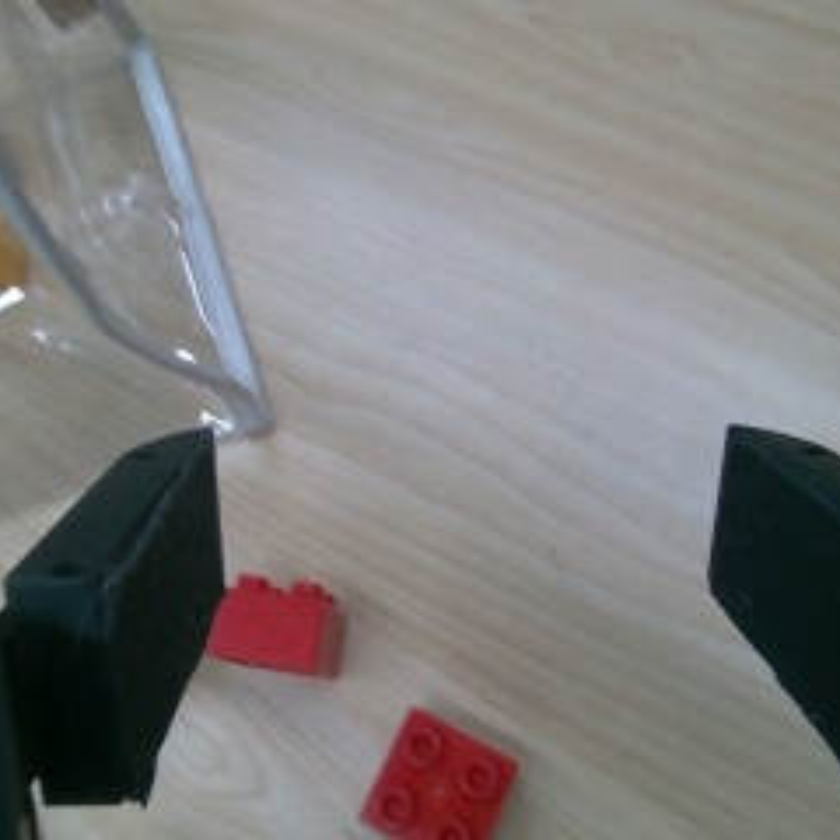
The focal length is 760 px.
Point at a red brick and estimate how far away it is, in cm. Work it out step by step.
Pixel: (278, 624)
Edges: (272, 671), (287, 584)
Apparent size = √((287 - 272)² + (671 - 584)²) = 88 px
True size ≈ 2.2 cm
Depth = focal length · true size / apparent size = 760 · 2.2 / 88 = 19.0 cm
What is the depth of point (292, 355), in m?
0.27
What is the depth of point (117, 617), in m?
0.07
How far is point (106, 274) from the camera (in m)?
0.29
